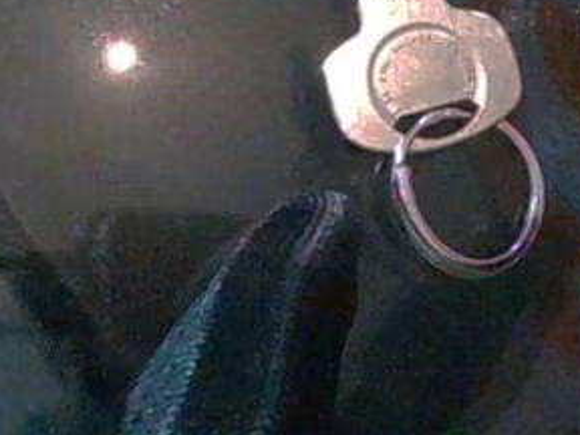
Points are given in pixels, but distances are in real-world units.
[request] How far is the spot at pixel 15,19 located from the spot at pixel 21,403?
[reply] About 5.2 cm.
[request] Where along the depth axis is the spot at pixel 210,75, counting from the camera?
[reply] Depth: 12.1 cm.
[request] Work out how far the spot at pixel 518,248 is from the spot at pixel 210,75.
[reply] The distance is about 5.4 cm.
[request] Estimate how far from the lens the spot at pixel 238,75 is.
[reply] Estimated at 12.2 cm.
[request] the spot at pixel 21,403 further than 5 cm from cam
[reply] yes
